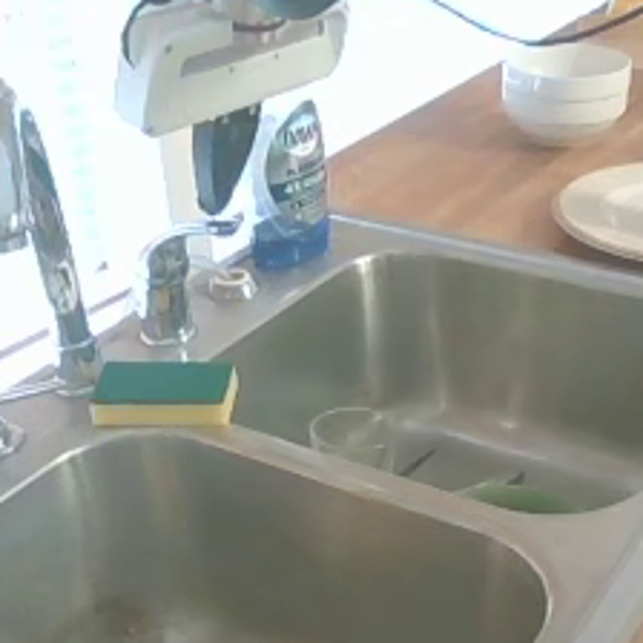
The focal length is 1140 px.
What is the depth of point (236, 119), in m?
0.840
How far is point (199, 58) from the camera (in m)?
0.764
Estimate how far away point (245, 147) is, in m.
0.865
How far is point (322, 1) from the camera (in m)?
0.626
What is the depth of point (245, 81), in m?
0.809
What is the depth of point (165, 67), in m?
0.740
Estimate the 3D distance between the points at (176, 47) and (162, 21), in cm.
1.8
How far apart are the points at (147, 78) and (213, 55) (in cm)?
5.9
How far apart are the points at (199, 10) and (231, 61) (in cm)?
4.5
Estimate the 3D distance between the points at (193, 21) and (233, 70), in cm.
5.9
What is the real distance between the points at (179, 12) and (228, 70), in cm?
5.9
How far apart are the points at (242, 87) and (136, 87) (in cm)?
9.4
